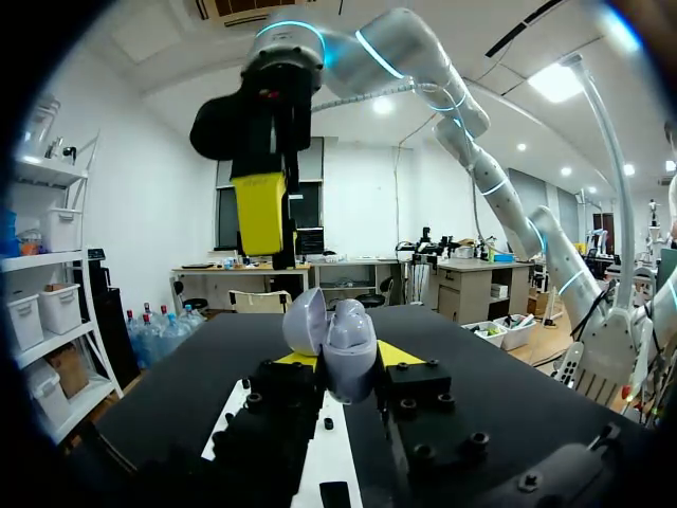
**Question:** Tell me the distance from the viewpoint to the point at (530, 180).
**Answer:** 3.25 m

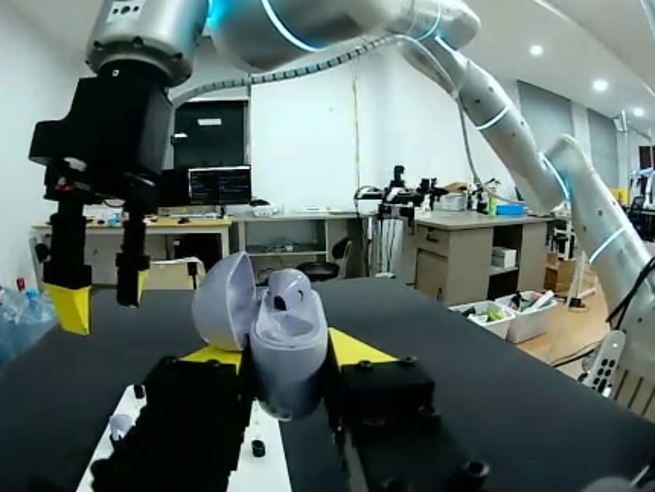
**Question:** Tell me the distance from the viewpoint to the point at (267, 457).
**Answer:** 0.21 m

